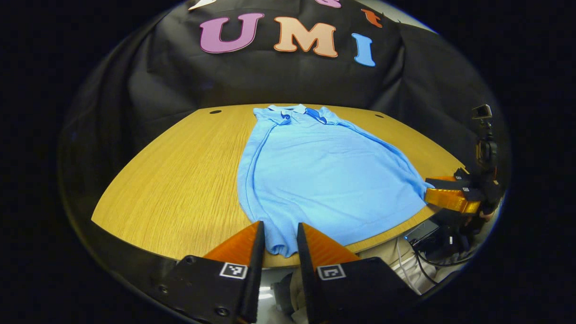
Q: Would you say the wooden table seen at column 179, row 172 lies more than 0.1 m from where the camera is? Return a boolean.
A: true
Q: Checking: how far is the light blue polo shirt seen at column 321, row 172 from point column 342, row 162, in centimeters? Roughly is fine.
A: 6 cm
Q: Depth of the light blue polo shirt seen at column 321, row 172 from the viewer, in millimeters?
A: 236 mm
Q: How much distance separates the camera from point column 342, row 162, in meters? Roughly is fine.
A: 0.26 m
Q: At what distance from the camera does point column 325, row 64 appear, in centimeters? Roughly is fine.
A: 62 cm
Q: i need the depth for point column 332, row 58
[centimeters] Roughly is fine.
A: 59 cm
